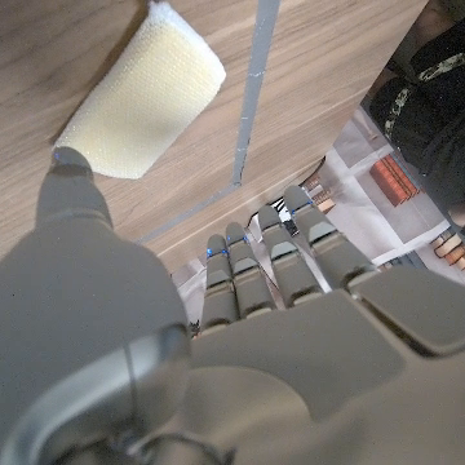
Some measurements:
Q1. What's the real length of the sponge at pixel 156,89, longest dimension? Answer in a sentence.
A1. At full length, the sponge at pixel 156,89 measures close to 10.5cm.

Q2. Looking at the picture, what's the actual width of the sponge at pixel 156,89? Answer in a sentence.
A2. The span of the sponge at pixel 156,89 from edge to edge is 6.2cm.

